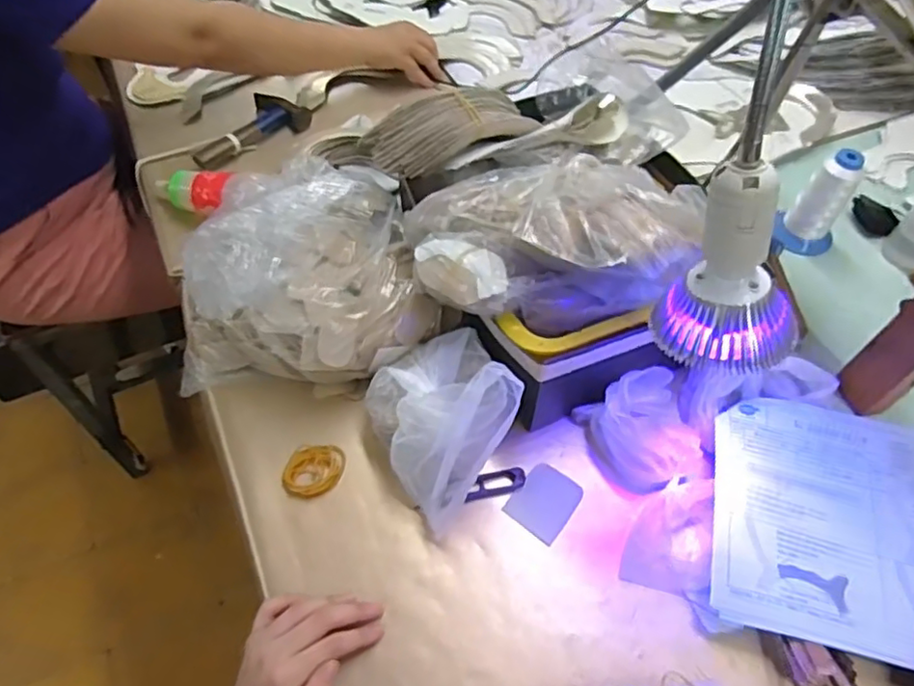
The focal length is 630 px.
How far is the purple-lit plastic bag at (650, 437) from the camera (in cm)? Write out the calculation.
Opposite edges: (620, 378), (663, 488)
Actual size ~ 10.7 cm
Apparent size = sqrt((663 - 620)**2 + (488 - 378)**2) = 118 px
Depth = focal length * actual size / apparent size = 630 * 10.7 / 118 = 57.1 cm
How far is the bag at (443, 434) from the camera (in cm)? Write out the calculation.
Opposite edges: (379, 369), (467, 497)
Actual size ~ 13.8 cm
Apparent size = sqrt((467 - 379)**2 + (497 - 369)**2) = 155 px
Depth = focal length * actual size / apparent size = 630 * 13.8 / 155 = 56.1 cm
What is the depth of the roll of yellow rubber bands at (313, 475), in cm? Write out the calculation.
Opposite edges: (282, 472), (343, 471)
Actual size ~ 5.7 cm
Apparent size = sqrt((343 - 282)**2 + (472 - 471)**2) = 61 px
Depth = focal length * actual size / apparent size = 630 * 5.7 / 61 = 58.9 cm
